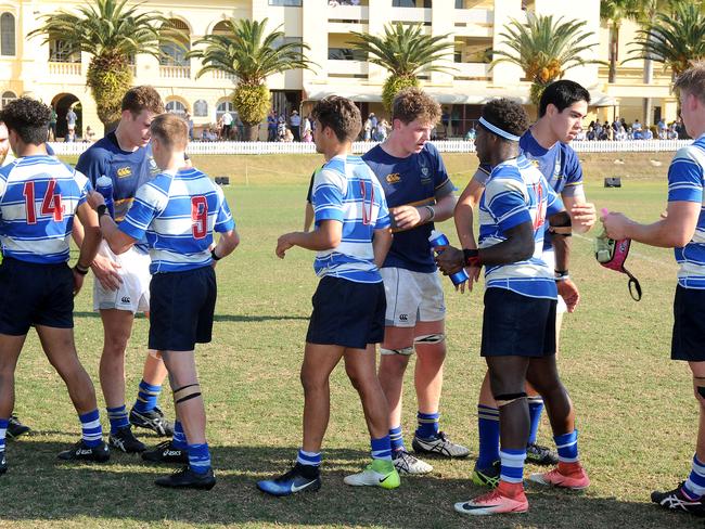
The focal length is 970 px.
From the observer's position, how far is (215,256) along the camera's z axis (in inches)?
247

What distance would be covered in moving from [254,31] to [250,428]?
53.9 meters

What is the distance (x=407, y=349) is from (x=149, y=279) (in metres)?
1.96

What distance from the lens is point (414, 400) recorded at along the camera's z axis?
802 centimetres

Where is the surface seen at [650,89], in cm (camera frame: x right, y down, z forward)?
(2416, -1421, 7850)

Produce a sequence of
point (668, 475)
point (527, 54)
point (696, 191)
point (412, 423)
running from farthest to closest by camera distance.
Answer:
point (527, 54)
point (412, 423)
point (668, 475)
point (696, 191)

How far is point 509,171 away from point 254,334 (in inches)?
217

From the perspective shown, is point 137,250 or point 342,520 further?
point 137,250

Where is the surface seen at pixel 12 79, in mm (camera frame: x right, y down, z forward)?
(-23216, -12626, 66062)

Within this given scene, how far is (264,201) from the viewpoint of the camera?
30.2 metres

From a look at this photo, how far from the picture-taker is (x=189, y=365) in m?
5.91

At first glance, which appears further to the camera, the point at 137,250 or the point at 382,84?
the point at 382,84

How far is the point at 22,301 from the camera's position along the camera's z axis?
19.9ft

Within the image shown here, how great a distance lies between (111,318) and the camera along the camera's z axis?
272 inches

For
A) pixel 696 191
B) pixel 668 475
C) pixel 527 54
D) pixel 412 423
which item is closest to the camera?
pixel 696 191

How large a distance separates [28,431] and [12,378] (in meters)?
0.87

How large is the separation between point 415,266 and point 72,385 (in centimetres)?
243

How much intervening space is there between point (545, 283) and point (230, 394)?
3.33 m

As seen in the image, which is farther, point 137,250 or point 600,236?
point 137,250

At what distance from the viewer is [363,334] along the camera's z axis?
584cm

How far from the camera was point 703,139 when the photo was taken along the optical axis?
527 centimetres

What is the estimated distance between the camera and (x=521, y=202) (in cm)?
540

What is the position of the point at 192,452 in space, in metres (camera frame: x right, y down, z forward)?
(-0.96, 1.13, 5.79)
